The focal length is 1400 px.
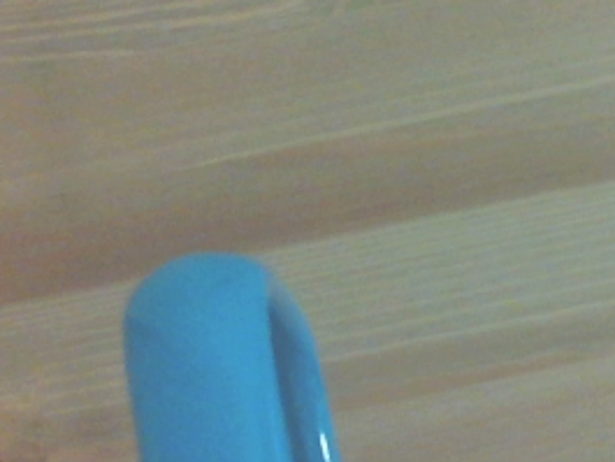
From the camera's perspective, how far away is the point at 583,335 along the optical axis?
439mm

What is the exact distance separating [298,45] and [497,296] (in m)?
0.11

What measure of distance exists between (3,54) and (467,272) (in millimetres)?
179

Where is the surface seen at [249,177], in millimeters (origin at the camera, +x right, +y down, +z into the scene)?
(-19, -18, 475)

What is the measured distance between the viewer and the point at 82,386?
1.497 ft

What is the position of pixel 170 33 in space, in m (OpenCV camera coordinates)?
(-0.047, -0.068, 0.499)

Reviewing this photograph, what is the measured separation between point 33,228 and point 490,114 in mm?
156

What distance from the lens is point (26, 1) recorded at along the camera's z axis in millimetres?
509

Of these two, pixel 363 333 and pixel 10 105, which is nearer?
pixel 363 333

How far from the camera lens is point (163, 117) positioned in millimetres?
487

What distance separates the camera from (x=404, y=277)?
17.91 inches

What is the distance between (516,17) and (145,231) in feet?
0.48

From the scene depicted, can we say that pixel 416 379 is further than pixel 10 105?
No

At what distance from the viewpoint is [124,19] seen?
1.649 ft

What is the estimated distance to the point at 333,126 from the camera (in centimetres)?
47.8

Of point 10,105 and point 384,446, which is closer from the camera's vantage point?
point 384,446

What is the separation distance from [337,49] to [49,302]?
12.9cm

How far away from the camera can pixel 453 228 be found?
45.9cm

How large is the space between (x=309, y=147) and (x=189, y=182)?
42 mm

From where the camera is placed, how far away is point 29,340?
0.47 metres

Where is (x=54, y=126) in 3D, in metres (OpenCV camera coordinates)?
(-0.085, -0.035, 0.491)
